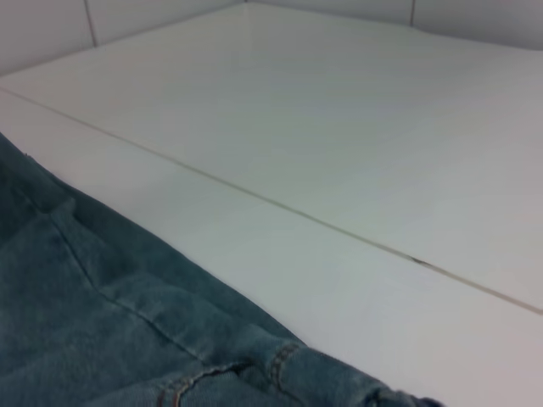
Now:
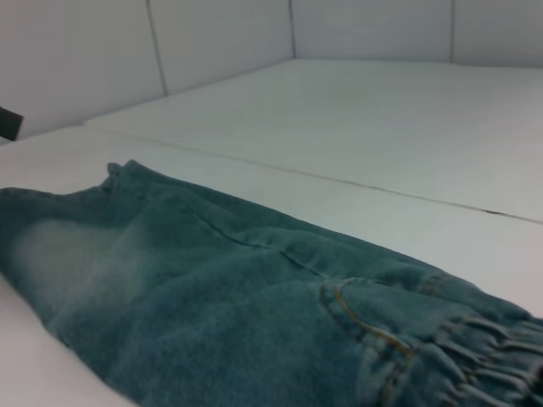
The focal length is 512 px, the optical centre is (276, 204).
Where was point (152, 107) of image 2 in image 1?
[71, 62]
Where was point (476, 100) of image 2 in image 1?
[424, 85]
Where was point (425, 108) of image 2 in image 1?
[370, 92]
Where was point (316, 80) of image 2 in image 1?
[261, 37]
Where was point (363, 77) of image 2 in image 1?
[312, 37]
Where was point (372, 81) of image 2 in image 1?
[321, 44]
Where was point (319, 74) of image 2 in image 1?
[265, 26]
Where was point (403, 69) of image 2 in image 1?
[355, 29]
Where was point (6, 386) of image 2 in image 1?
out of view
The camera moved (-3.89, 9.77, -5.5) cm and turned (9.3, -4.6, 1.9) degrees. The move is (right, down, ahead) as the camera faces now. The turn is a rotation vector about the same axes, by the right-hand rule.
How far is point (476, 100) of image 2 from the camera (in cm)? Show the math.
Match in image 1: (424, 85)
Lens distortion: small
With the camera's turn undone = (424, 85) rotated by (-9.3, 4.6, -1.9) degrees = (463, 163)
Shift in y = 163 − 100 = 63 px
Pixels from centre = 163 − 204 = -41 px
Depth = (focal length × move down − pixels from centre × move ahead) / shift = (512 × 9.77 − (-41) × (-5.5)) / 63 = (5002.24 − 225.5) / 63 = 4776.74 / 63 = 75.8 cm
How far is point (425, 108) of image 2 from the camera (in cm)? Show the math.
Match in image 1: (370, 92)
Lens distortion: small
With the camera's turn undone = (370, 92) rotated by (-9.3, 4.6, -1.9) degrees = (408, 172)
Shift in y = 172 − 108 = 64 px
Pixels from centre = 172 − 204 = -32 px
Depth = (focal length × move down − pixels from centre × move ahead) / shift = (512 × 9.77 − (-32) × (-5.5)) / 64 = (5002.24 − 176) / 64 = 4826.24 / 64 = 75.4 cm
